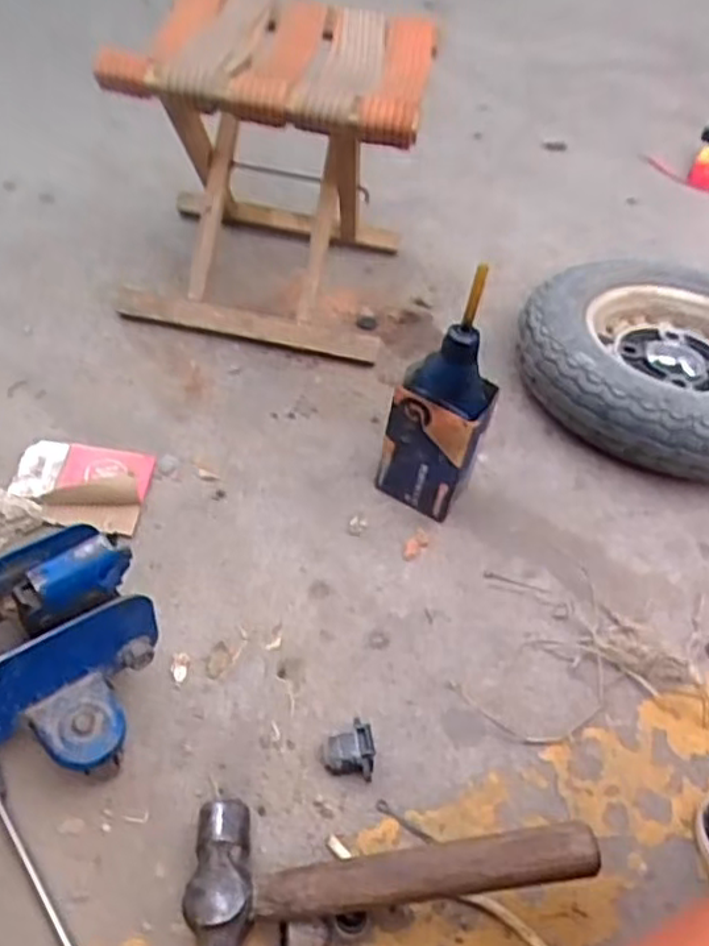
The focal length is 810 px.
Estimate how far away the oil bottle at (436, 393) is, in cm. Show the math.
Opposite edges: (486, 265), (395, 500)
True span ≈ 22.3 cm
Span in pixels = √((486 − 395)² + (500 − 265)²) = 252 px
Distance = focal length × true span / span in pixels = 810 × 22.3 / 252 = 71.7 cm
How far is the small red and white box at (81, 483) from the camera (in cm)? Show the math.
Opposite edges: (16, 470), (146, 496)
True span ≈ 12.3 cm
Span in pixels = √((146 − 16)² + (496 − 470)²) = 133 px
Distance = focal length × true span / span in pixels = 810 × 12.3 / 133 = 74.9 cm
